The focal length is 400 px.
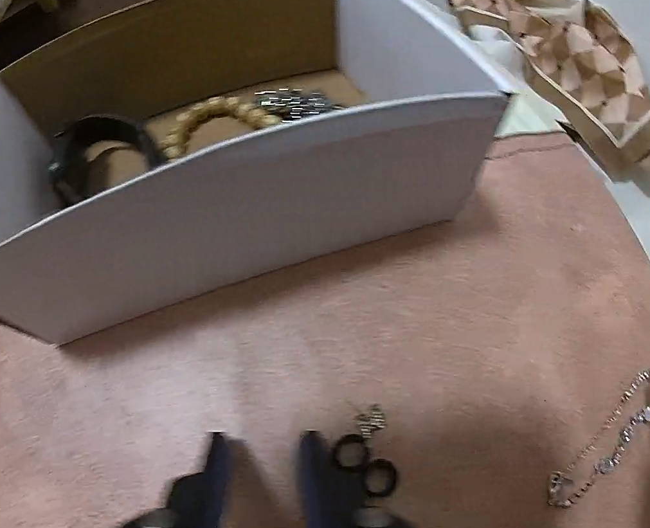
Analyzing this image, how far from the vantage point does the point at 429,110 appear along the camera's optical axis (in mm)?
101

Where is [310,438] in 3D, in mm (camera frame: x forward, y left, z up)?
(111, 4, -52)

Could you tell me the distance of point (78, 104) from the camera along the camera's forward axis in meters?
0.161

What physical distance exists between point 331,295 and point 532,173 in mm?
130

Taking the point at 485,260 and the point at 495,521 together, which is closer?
the point at 495,521

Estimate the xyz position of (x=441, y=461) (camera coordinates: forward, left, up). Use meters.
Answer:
(0.121, -0.043, -0.066)

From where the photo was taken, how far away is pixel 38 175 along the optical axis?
0.495 feet

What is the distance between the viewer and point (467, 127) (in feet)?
0.366

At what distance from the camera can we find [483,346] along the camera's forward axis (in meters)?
0.141

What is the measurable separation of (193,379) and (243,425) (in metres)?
0.025

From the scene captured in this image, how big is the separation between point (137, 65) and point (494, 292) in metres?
0.191

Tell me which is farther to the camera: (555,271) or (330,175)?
(555,271)

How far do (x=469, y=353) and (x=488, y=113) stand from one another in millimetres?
85

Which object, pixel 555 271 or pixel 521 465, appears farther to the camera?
pixel 555 271

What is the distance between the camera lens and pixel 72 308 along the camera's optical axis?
11.5cm

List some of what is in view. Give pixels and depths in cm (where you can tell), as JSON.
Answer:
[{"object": "gold bead bracelet", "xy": [216, 119]}, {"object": "black band", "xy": [94, 145]}, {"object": "white cardboard box", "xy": [233, 212], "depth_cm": 11.0}]

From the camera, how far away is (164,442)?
0.393 feet

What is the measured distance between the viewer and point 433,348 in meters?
0.140
